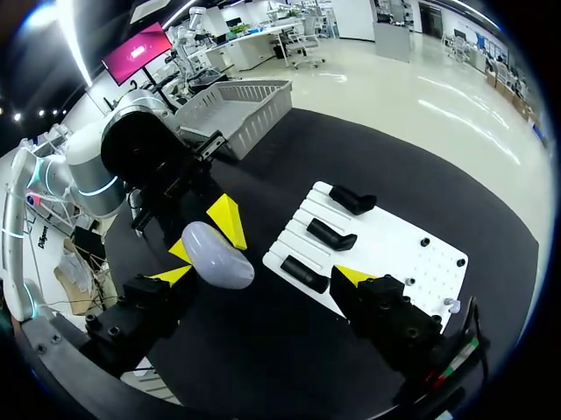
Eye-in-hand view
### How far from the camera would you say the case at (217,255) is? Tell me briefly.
Around 9.9 cm.

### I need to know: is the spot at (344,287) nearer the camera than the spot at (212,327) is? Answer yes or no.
yes

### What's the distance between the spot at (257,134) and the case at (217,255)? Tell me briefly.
About 34.0 cm.

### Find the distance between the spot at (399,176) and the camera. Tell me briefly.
Around 25.8 cm.

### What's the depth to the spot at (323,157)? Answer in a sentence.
I'd say 32.6 cm.

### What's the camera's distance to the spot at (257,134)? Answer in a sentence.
I'd say 38.6 cm.

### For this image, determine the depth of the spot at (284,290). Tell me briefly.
Somewhere near 23.2 cm.

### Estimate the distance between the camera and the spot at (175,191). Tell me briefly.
16.2 cm.

